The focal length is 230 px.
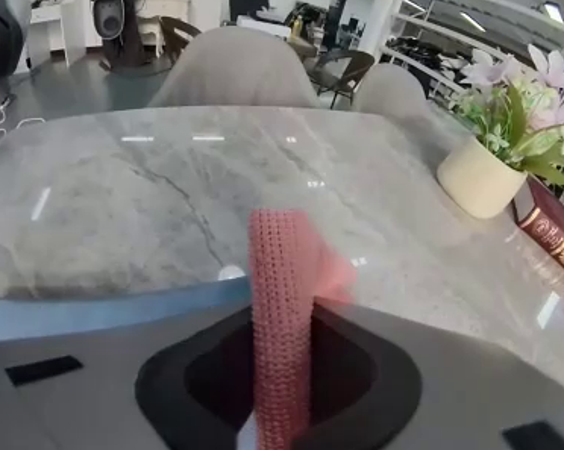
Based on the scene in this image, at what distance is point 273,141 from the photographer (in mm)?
249

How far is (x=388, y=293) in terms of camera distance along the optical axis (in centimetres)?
16.3

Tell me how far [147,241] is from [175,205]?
37 millimetres

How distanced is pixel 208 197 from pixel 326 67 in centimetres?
223.9

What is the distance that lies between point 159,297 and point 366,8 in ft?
18.77

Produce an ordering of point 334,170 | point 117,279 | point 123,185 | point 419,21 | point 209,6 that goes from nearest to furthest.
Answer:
point 117,279
point 123,185
point 334,170
point 419,21
point 209,6

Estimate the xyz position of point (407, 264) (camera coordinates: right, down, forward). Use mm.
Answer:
(106, 36, 182)

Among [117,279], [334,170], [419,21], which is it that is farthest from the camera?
[419,21]

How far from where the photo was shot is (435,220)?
0.744ft

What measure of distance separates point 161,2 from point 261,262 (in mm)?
3462

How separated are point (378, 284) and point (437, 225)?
0.391ft

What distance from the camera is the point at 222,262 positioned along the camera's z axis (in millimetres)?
151

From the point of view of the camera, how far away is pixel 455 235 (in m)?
0.22

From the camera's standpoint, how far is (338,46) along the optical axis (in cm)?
389.5

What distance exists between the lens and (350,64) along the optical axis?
5.382 feet

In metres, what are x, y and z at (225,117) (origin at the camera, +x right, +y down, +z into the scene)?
(-0.073, -0.133, 0.261)

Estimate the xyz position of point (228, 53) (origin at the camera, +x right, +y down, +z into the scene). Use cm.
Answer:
(-12.6, -38.1, 41.8)

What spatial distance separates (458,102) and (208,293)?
38.4 cm

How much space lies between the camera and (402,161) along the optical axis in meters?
0.29

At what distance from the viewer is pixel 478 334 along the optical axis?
15.1 cm

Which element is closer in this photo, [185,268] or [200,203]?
[185,268]

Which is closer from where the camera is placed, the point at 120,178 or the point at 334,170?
the point at 120,178
